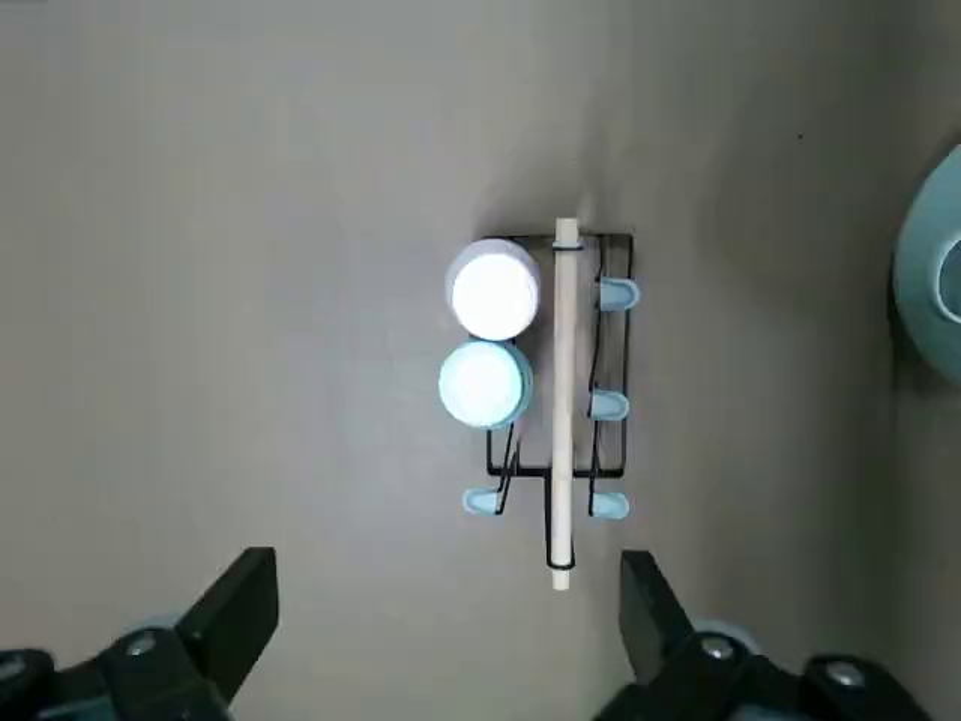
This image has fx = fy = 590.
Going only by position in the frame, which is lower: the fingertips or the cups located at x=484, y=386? the fingertips
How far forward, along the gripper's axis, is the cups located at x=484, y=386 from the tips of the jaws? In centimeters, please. 24.0 cm
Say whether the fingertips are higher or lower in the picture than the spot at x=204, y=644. higher
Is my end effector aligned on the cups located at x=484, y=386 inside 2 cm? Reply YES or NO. YES
